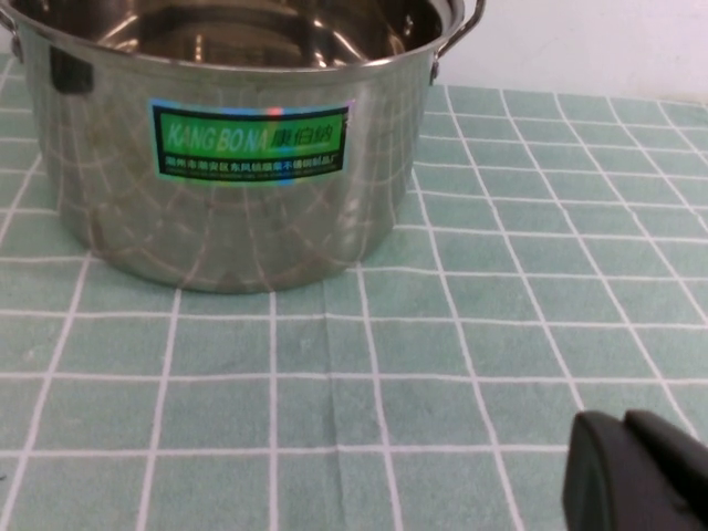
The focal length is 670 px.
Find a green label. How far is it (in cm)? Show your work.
Location: (227, 146)
Opposite edges: (154, 141), (344, 146)
Size in pixels = sqrt((344 - 154)^2 + (146 - 141)^2) = 190 px
Real size: about 8.4 cm
Distance = focal length * real size / size in pixels = 670 * 8.4 / 190 = 29.6 cm
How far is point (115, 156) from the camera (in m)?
0.304
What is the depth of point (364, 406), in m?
0.311
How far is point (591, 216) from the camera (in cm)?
46.3
